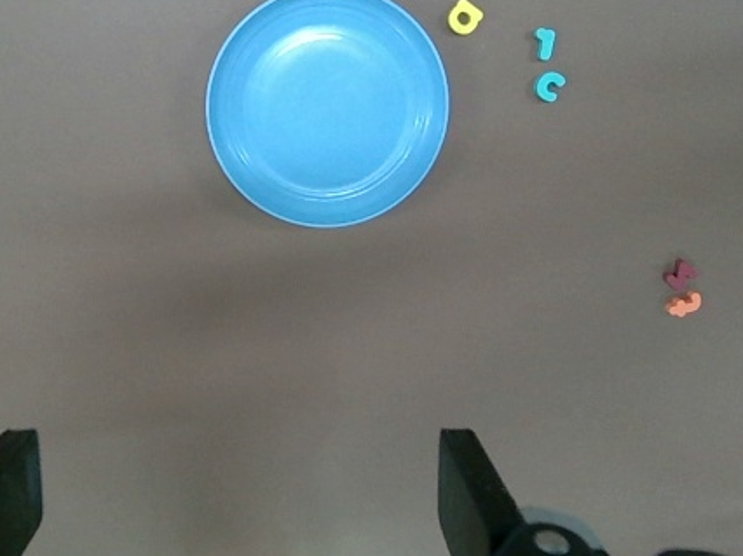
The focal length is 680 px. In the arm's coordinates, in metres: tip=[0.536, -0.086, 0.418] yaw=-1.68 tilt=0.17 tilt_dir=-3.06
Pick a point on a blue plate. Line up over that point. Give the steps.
Blue plate: pixel (327, 103)
Going straight down, the gripper lands at: (255, 139)
Offset right in the picture ≈ 0.060 m
Offset up in the picture ≈ 0.028 m
Picture right, in the arm's axes = (cos(yaw), sin(yaw)) = (cos(-1.68), sin(-1.68)) = (-0.109, -0.994)
Picture up, in the arm's axes = (-sin(yaw), cos(yaw)) = (0.994, -0.109)
Move = offset right × picture right + offset up × picture up = 0.060 × (-0.109, -0.994) + 0.028 × (0.994, -0.109) = (0.021, -0.063) m
Target = tip + move = (0.536, -0.086) + (0.021, -0.063) = (0.557, -0.149) m
Length of the move = √(0.021² + (-0.063)²) = 0.066 m
Lined up before the move (within 0.02 m)? 0.066 ≥ 0.02, so no
